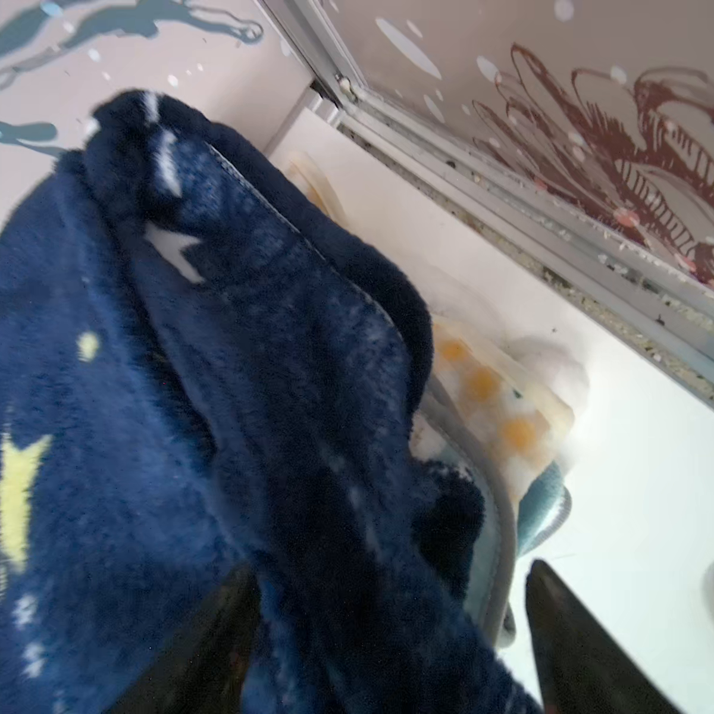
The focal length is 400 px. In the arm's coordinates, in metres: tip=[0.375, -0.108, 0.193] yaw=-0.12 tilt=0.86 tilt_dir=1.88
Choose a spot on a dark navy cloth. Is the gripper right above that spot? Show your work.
Dark navy cloth: at (178, 403)
Going straight down, the gripper lands at: (466, 544)
Gap right in the picture ≈ -0.078 m
Gap up in the picture ≈ 0.045 m
Picture right, in the arm's axes = (cos(yaw), sin(yaw)) = (cos(-0.12), sin(-0.12)) = (0.993, -0.120)
Picture up, in the arm's axes = (-sin(yaw), cos(yaw)) = (0.120, 0.993)
Move = gap right * picture right + gap up * picture up = -0.078 * (0.993, -0.120) + 0.045 * (0.120, 0.993) = (-0.072, 0.054) m
Target = tip + move = (0.375, -0.108) + (-0.072, 0.054) = (0.303, -0.054) m
Length of the move = sqrt((-0.072)^2 + 0.054^2) = 0.090 m
Lined up (within 0.02 m)? 0.090 >= 0.02, so no
